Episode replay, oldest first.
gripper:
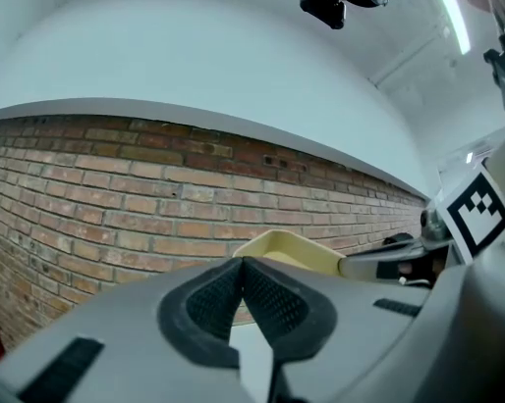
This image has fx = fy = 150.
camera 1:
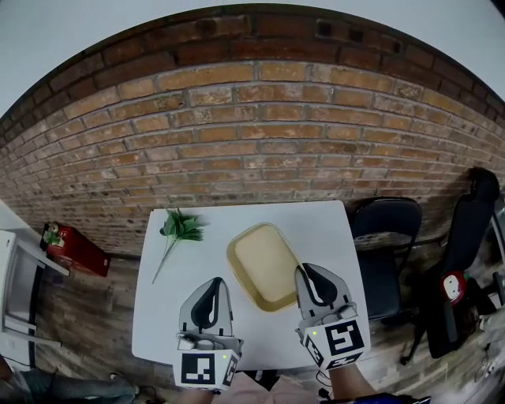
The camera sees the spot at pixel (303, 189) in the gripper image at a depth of 63.2 centimeters.
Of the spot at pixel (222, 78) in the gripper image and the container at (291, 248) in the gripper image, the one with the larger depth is the spot at pixel (222, 78) in the gripper image.
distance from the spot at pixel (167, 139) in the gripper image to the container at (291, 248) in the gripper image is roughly 51.1 centimeters
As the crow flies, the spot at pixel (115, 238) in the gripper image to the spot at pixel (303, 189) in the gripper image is 71.8 centimeters.
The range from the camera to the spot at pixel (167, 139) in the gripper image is 44.4 centimeters.
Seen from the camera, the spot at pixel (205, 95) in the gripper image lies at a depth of 37.6 centimeters.
